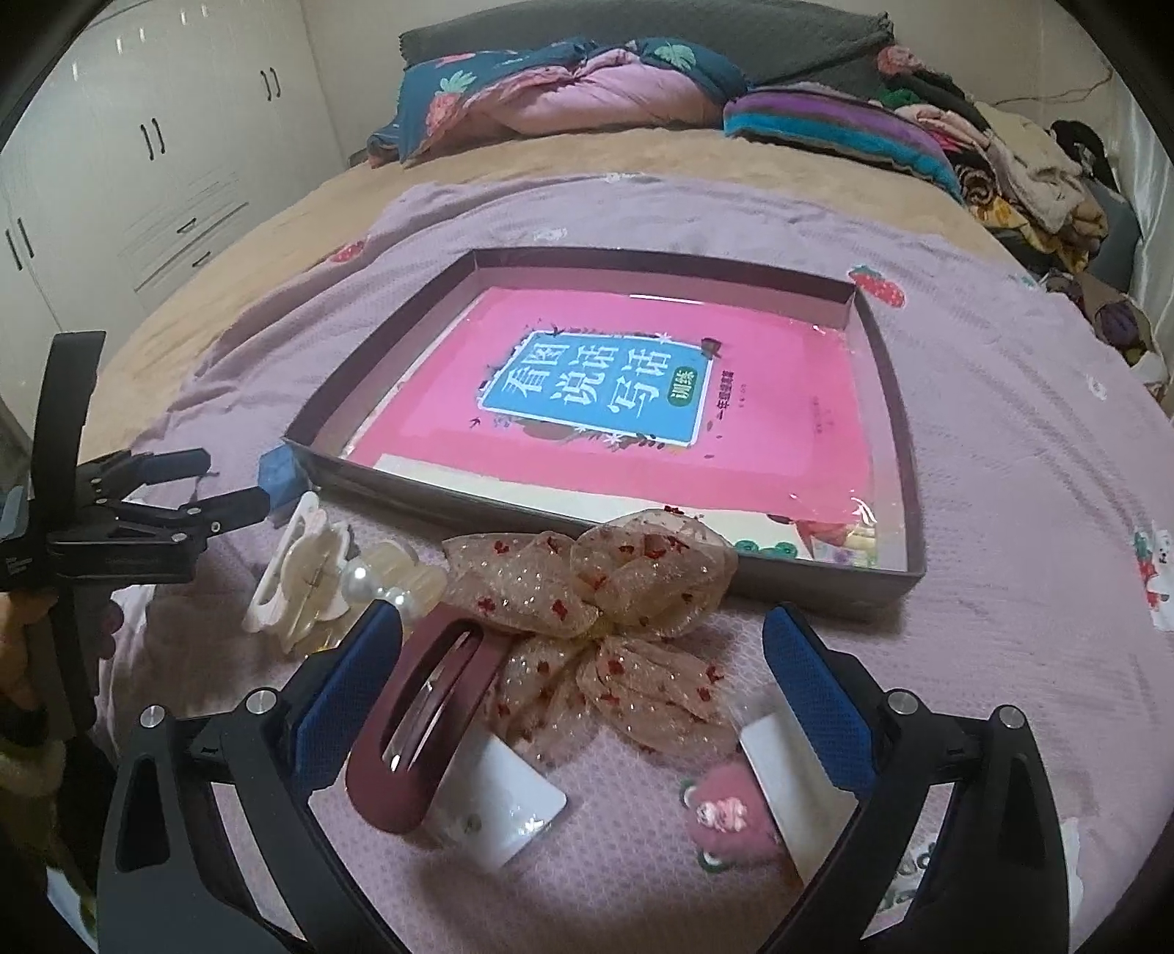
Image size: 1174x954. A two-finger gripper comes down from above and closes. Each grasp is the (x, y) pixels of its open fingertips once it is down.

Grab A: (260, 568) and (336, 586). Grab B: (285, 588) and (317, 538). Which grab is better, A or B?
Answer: A

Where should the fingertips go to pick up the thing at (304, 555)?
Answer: [[267, 555], [339, 575]]

